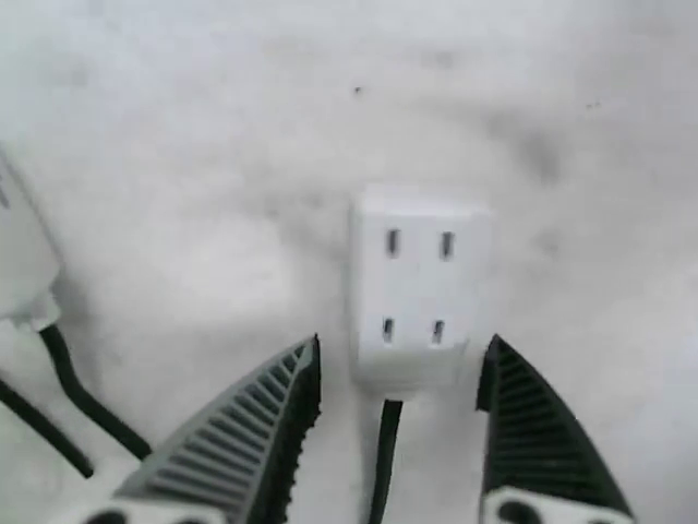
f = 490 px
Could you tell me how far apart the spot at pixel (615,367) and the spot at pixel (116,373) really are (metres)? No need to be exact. ~0.14 m
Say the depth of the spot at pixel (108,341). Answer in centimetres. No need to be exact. ~13 cm
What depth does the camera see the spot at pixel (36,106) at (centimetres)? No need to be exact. ~11 cm
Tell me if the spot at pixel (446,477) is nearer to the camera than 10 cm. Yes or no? no
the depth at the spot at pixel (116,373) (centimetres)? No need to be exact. ~14 cm
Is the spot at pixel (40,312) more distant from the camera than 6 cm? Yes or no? yes
